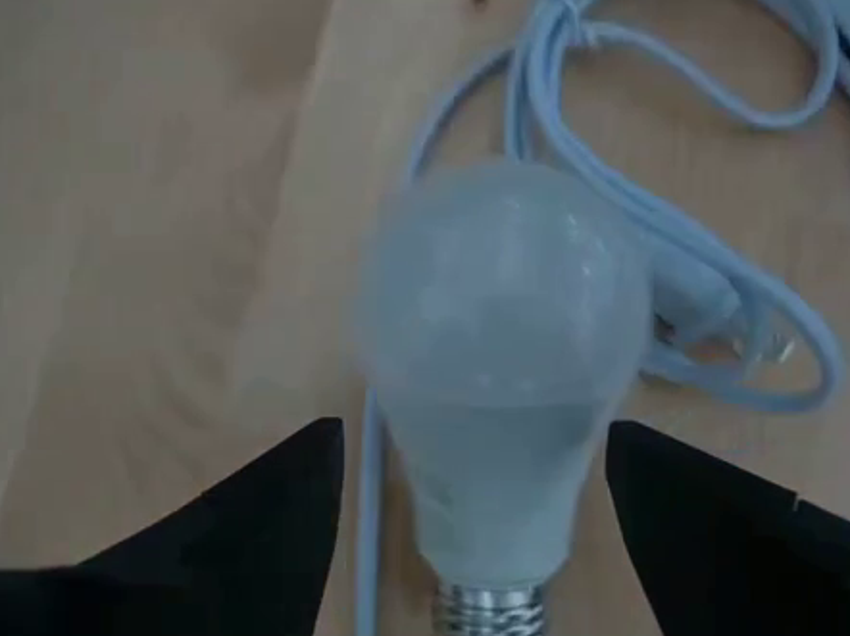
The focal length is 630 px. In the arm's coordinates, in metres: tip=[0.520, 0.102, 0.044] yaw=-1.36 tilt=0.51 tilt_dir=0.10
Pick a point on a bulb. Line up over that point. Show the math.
Bulb: pixel (504, 302)
Going straight down, the gripper lands at: (468, 441)
Offset right in the picture ≈ 0.005 m
Offset up in the picture ≈ 0.024 m
Picture right, in the arm's axes = (cos(yaw), sin(yaw)) = (cos(-1.36), sin(-1.36)) = (0.209, -0.978)
Picture up, in the arm's axes = (-sin(yaw), cos(yaw)) = (0.978, 0.209)
Move = offset right · picture right + offset up · picture up = 0.005 · (0.209, -0.978) + 0.024 · (0.978, 0.209) = (0.025, 0.000) m
Goal = tip + move = (0.520, 0.102) + (0.025, 0.000) = (0.545, 0.102) m
Length of the move = √(0.025² + 0.000²) = 0.025 m
Lined up already (within 0.02 m)? 0.025 ≥ 0.02, so no
